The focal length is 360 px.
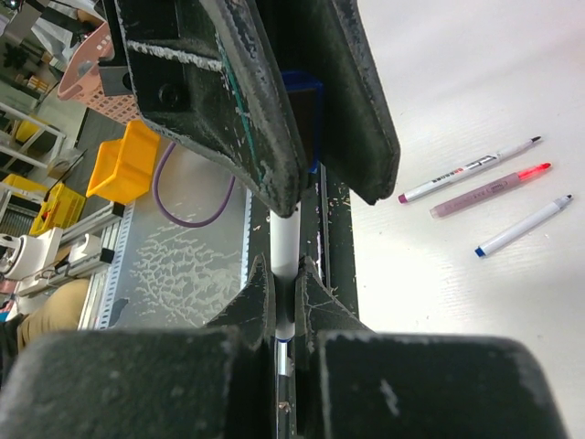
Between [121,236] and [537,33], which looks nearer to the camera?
[537,33]

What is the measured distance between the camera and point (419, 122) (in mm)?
404

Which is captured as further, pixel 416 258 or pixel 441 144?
pixel 441 144

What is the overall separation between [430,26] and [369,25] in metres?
0.102

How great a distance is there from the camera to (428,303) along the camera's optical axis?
1.075ft

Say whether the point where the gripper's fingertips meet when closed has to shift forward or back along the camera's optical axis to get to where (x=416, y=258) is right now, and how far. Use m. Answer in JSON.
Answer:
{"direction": "forward", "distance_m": 0.201}

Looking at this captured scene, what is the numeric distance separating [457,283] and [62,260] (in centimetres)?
93.3

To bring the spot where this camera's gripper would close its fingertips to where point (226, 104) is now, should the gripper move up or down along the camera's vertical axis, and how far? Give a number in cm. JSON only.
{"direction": "up", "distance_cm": 4.3}

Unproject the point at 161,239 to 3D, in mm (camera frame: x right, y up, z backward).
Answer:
(-238, -33, -646)

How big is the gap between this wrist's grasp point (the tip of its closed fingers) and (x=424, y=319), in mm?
226

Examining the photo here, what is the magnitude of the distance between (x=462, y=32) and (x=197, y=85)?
1.389 ft

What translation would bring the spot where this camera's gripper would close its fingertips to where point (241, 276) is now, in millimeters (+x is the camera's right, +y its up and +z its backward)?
(-67, -59, -335)

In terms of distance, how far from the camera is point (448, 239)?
0.337m

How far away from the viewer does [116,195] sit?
0.744 m

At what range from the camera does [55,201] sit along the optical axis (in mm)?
2989

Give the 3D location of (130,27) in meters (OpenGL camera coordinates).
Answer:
(-0.046, 0.055, -0.101)

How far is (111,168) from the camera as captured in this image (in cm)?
77.8

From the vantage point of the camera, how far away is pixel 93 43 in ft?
2.823

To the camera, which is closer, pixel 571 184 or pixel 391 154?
pixel 391 154

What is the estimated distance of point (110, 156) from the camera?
786mm

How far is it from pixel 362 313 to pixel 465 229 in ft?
0.424

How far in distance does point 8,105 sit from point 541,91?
224.35 inches

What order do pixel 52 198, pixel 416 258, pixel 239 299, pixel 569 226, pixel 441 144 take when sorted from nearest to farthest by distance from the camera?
pixel 239 299, pixel 569 226, pixel 416 258, pixel 441 144, pixel 52 198

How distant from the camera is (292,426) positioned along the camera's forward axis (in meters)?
0.347

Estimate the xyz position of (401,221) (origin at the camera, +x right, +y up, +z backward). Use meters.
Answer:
(0.114, -0.001, -0.373)

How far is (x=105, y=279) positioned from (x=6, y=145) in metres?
4.465

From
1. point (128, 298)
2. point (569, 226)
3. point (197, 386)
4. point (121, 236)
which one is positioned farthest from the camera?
point (121, 236)
